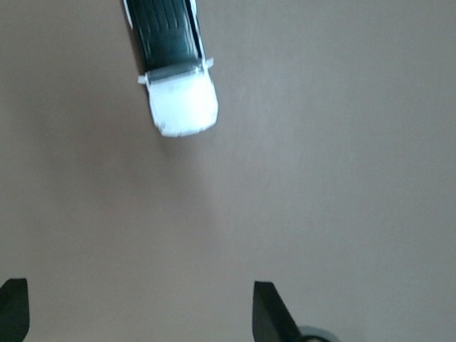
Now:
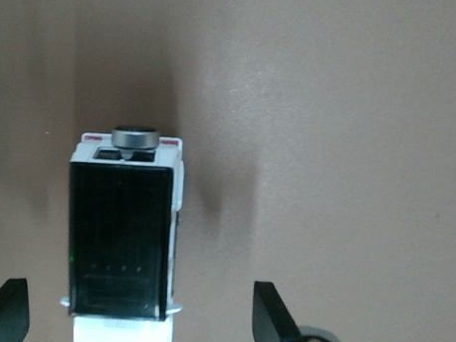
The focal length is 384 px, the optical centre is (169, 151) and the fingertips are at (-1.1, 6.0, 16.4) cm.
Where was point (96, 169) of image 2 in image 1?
out of view
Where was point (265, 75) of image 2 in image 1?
out of view
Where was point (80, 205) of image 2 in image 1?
[131, 0]
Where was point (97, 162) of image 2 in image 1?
out of view
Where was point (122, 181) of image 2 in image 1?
out of view
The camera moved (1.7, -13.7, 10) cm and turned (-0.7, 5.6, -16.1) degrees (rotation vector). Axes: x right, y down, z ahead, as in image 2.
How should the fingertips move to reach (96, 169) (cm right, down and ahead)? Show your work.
Match in image 1: out of view, so can't triangulate
Depth by eye ≈ 15.7 cm
Right of the camera = (x - centre x) * depth / focal length = (96 - 169) * 15.7 / 384 = -3.0 cm
Down from the camera = (y - centre y) * depth / focal length = (169 - 151) * 15.7 / 384 = 0.7 cm
Offset = (right, down, depth) - fingertips = (-3.0, 0.7, 15.7) - (-1.1, 6.0, 16.4) = (-1.9, -5.3, -0.7) cm
Would the fingertips close on that exact spot? no
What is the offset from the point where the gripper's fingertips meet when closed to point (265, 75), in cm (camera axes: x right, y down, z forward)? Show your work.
Match in image 1: out of view, so can't triangulate
Depth by eye ≈ 19.9 cm
Right of the camera = (x - centre x) * depth / focal length = (265 - 169) * 19.9 / 384 = 5.0 cm
Down from the camera = (y - centre y) * depth / focal length = (75 - 151) * 19.9 / 384 = -3.9 cm
Offset = (right, down, depth) - fingertips = (5.0, -3.9, 19.9) - (-1.1, 6.0, 16.4) = (6.1, -9.9, 3.5) cm
Would the fingertips close on that exact spot? no
